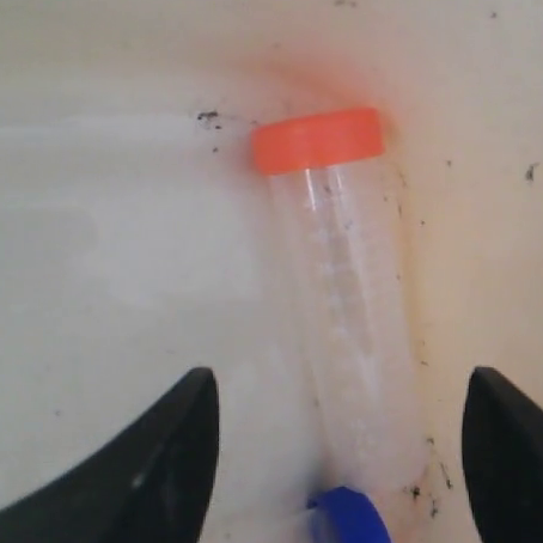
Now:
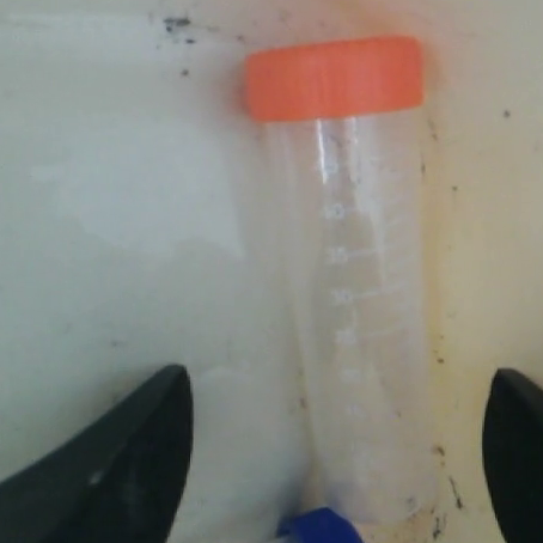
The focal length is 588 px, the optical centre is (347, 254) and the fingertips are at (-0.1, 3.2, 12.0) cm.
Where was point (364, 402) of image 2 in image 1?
[359, 391]
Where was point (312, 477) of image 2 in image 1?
[331, 465]
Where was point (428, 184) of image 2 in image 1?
[403, 220]
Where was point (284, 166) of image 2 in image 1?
[284, 206]
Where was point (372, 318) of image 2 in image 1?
[357, 319]
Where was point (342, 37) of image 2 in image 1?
[321, 111]
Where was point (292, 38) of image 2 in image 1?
[291, 118]
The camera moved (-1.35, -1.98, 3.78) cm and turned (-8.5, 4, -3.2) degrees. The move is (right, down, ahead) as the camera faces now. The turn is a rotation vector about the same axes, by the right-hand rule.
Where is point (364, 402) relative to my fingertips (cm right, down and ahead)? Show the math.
Same point in image 1: (359, 391)
Lens distortion: small
Corrected for the turn = (359, 391) rotated by (8.5, -4, 3.2) degrees = (313, 301)
Shift in y = 301 - 402 = -101 px
Pixels from centre = 301 - 254 = 47 px
Depth = (focal length × move down - pixels from centre × move ahead) / shift = (588 × (-1.98) - 47 × 3.78) / (-101) = (-1164.24 - 177.66) / (-101) = -1341.9 / (-101) = 13.3 cm
Right of the camera = (x - centre x) × depth / focal length = (364 - 347) × 13.3 / 588 = 0.4 cm
Down from the camera = (y - centre y) × depth / focal length = (402 - 254) × 13.3 / 588 = 3.3 cm
Offset = (right, down, depth) - fingertips = (0.4, 3.3, 13.3) - (-0.1, 3.2, 12.0) = (0.5, 0.1, 1.3) cm
Between the fingers? maybe
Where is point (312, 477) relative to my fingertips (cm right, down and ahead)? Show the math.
Same point in image 1: (331, 465)
Lens distortion: small
Corrected for the turn = (331, 465) rotated by (8.5, -4, 3.2) degrees = (282, 369)
Shift in y = 369 - 477 = -108 px
Pixels from centre = 369 - 254 = 115 px
Depth = (focal length × move down - pixels from centre × move ahead) / shift = (588 × (-1.98) - 115 × 3.78) / (-108) = (-1164.24 - 434.7) / (-108) = -1598.94 / (-108) = 14.8 cm
Right of the camera = (x - centre x) × depth / focal length = (312 - 347) × 14.8 / 588 = -0.9 cm
Down from the camera = (y - centre y) × depth / focal length = (477 - 254) × 14.8 / 588 = 5.6 cm
Offset = (right, down, depth) - fingertips = (-0.9, 5.6, 14.8) - (-0.1, 3.2, 12.0) = (-0.8, 2.4, 2.8) cm
Between the fingers? no
